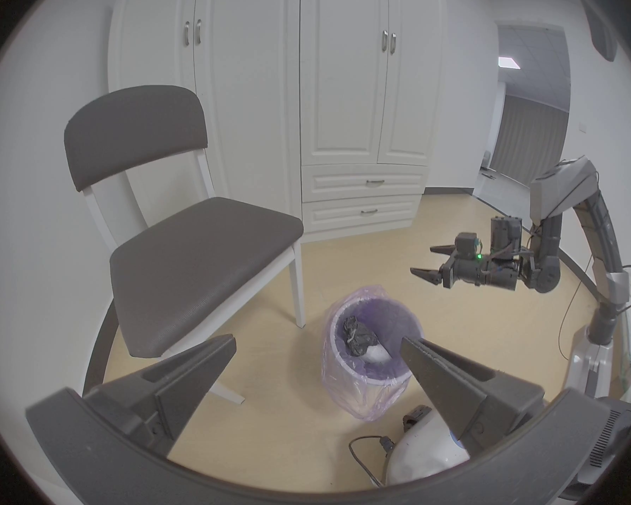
Point [246, 300] lies at roughly three hundred twenty-nine millimetres from the camera.
The camera is separated from point [353, 273] by eight hundred eighty-one millimetres.
From the viewpoint of this photo, point [377, 128] is seven hundred forty-two millimetres away.
Between point [308, 321] and point [411, 238], the one more in the foreground is point [308, 321].
The z-distance from the camera to point [166, 308] is two hundred six millimetres.
A string stretched from point [411, 238] to point [377, 128] would measure seven hundred eleven millimetres.
The distance from the camera to point [163, 286] is two hundred thirty-four millimetres.
